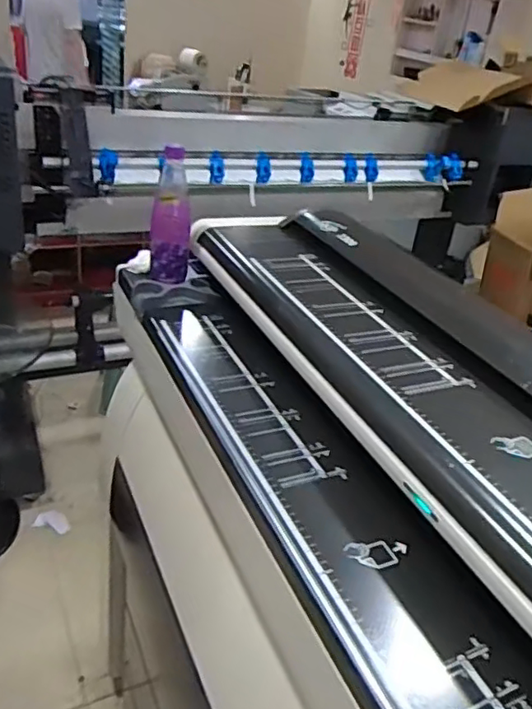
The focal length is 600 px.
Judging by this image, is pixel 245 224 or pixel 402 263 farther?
pixel 245 224

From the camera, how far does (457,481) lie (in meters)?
0.548

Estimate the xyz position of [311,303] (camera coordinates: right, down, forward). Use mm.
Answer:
(64, -71, 837)

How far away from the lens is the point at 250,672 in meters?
0.737

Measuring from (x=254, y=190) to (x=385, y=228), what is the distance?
0.619 meters

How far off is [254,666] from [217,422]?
294 mm

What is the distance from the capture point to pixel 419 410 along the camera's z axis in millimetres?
622

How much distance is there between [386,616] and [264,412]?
0.296m

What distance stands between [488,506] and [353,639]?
158 millimetres

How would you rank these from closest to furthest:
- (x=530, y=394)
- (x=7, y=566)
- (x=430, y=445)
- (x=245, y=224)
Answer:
(x=430, y=445)
(x=530, y=394)
(x=245, y=224)
(x=7, y=566)

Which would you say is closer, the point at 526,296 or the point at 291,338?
the point at 291,338

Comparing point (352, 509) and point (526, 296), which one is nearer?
point (352, 509)

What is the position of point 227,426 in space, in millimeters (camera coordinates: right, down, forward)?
(-45, 84, 710)

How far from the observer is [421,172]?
8.220 ft

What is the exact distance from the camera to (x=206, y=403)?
2.520 ft

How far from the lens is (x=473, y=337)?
749mm

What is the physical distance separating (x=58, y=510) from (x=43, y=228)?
1.119 metres

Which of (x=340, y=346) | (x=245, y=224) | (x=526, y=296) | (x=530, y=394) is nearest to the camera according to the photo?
(x=530, y=394)

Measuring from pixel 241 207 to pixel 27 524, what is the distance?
4.783 ft

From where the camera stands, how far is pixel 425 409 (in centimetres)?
62.6

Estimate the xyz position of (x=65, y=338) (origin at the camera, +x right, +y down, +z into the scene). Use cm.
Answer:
(-77.4, -6.1, 232.7)

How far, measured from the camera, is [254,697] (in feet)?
2.364

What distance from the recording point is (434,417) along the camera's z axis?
61.3cm
